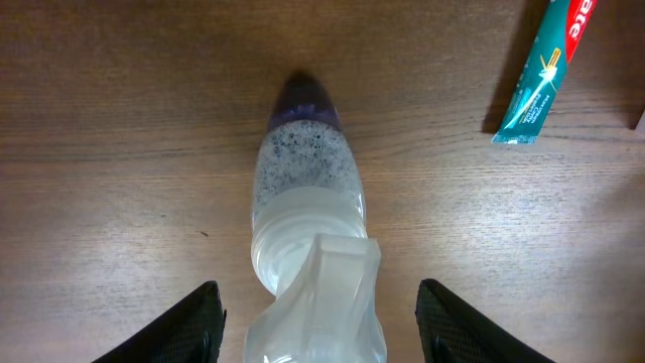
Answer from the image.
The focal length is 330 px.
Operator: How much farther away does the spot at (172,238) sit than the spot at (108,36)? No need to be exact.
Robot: It's 65 mm farther away.
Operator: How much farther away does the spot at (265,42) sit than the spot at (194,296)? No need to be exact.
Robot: It's 116 mm farther away.
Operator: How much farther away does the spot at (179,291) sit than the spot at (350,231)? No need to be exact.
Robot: It's 168 mm farther away.
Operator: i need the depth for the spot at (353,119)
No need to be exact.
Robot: Roughly 221 mm.
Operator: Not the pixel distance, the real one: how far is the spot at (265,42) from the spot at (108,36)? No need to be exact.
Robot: Somewhere around 92 mm.
